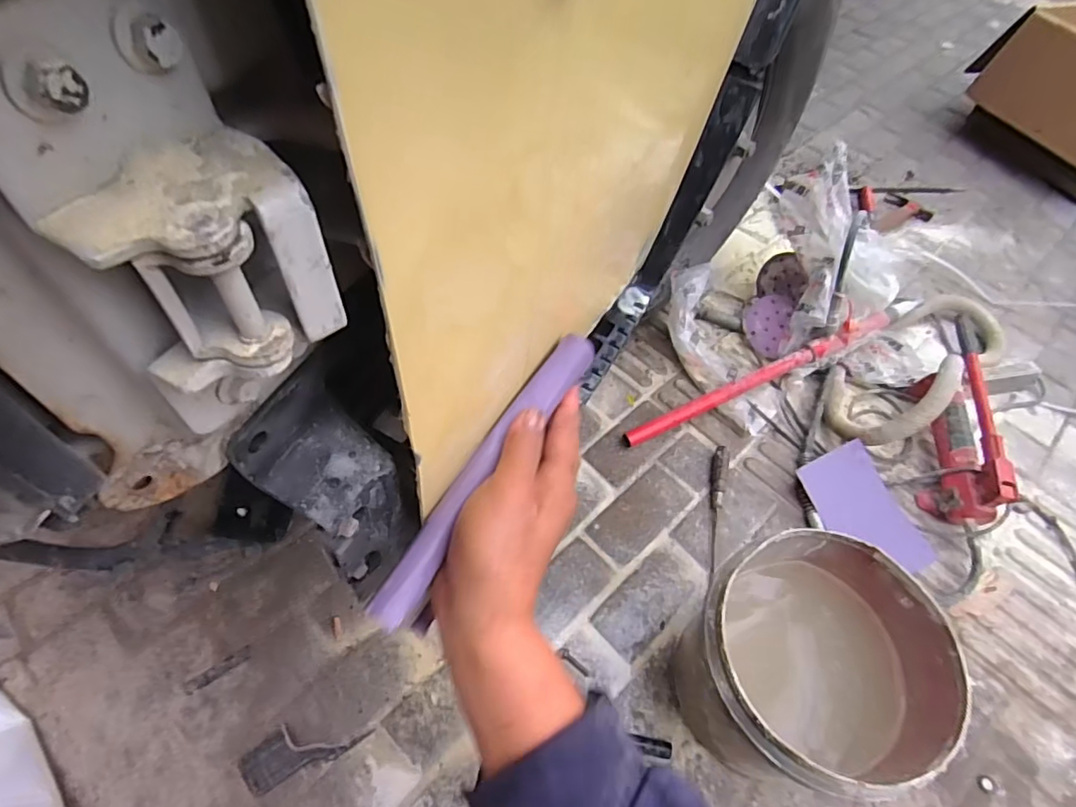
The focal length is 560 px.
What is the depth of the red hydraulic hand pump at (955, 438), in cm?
102.6
